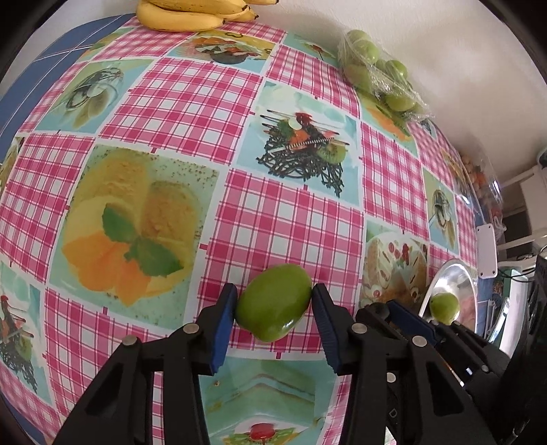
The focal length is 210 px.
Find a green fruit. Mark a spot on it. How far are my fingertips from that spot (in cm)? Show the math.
Where the fingertips would meet: at (272, 290), depth ~ 13.1 cm
Green fruit: at (273, 306), depth ~ 10.5 cm
Forward = object depth - fingertip depth = 10.5 - 13.1 = -2.6 cm
Right of the fingertips ~ 0.1 cm
Down from the fingertips ~ 0.2 cm
Distance = sqrt(forward**2 + right**2 + down**2) = sqrt((-2.6)**2 + 0.1**2 + 0.2**2) = 2.6 cm
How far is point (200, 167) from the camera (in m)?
0.142
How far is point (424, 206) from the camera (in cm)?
22.7
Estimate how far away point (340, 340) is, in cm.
7.3
